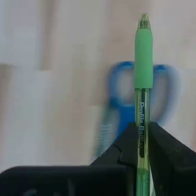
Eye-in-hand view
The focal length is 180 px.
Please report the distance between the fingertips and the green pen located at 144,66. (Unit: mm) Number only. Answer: 38
